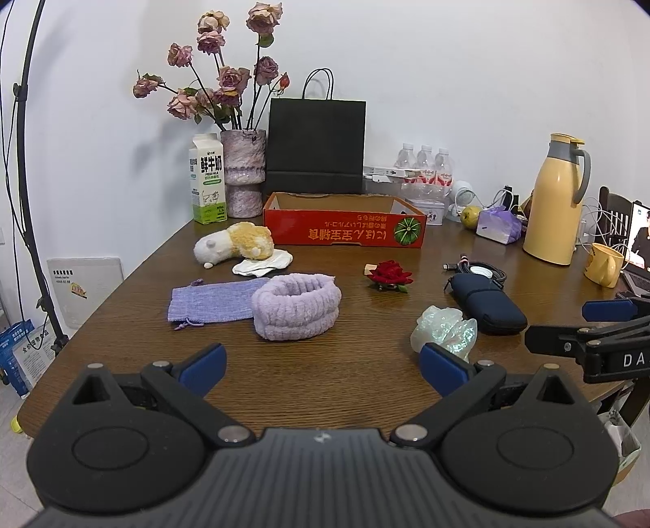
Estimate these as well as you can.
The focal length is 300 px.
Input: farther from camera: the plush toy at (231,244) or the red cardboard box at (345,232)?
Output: red cardboard box
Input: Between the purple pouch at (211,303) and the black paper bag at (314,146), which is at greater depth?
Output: black paper bag
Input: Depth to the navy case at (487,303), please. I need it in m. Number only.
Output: 0.341
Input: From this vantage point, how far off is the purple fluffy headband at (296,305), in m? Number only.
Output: 0.285
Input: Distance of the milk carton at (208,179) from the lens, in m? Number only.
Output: 0.694
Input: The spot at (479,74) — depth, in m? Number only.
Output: 0.756
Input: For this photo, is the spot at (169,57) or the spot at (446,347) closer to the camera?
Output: spot at (446,347)
